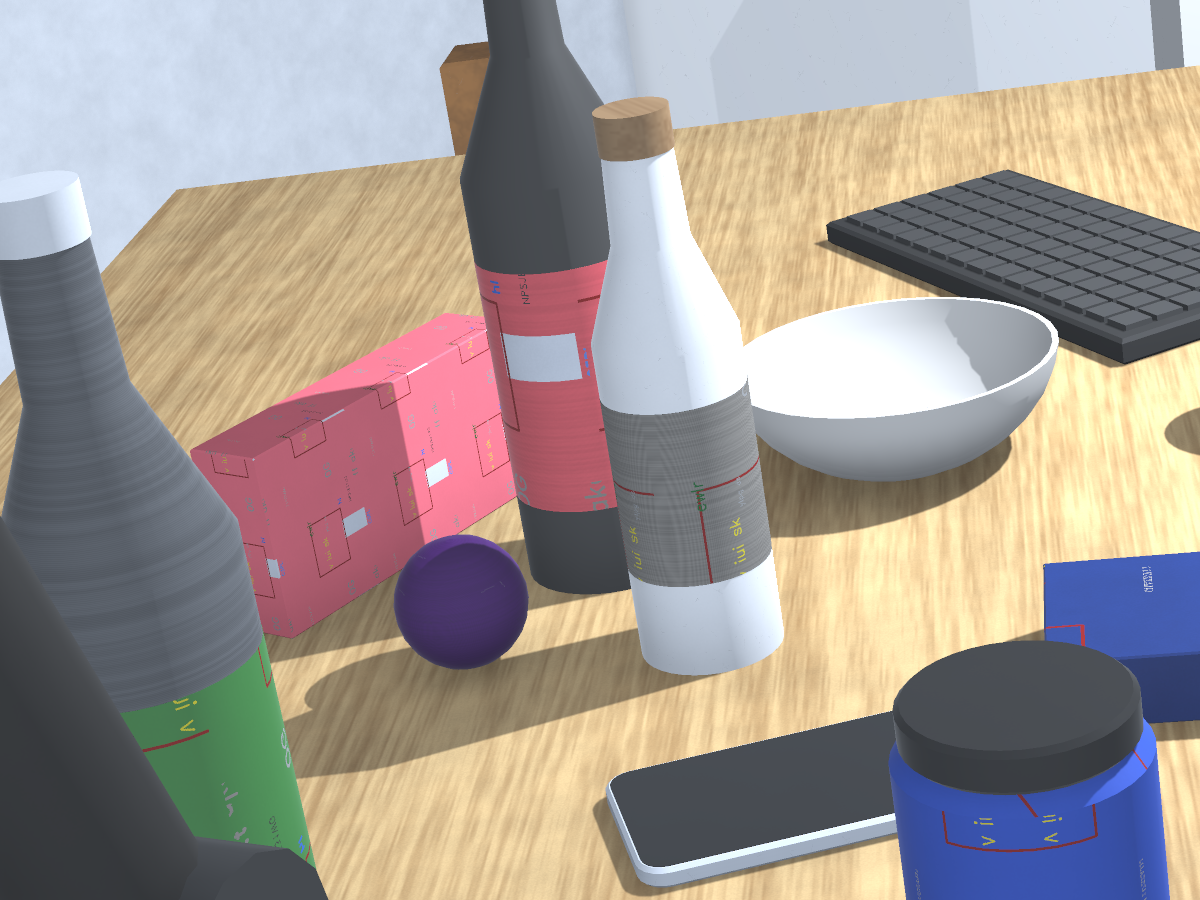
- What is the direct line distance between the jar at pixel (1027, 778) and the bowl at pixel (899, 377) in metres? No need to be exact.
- 0.6 metres
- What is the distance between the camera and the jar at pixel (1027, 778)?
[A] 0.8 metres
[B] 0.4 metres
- A
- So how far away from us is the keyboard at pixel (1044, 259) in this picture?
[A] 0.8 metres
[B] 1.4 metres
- B
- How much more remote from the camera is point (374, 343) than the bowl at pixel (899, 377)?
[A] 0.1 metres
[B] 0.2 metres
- B
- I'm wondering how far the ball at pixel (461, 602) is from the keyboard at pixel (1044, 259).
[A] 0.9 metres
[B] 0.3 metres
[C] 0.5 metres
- C
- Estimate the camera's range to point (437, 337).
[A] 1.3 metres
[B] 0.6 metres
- A
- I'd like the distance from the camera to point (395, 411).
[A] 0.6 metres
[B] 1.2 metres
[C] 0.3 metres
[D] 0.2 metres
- B
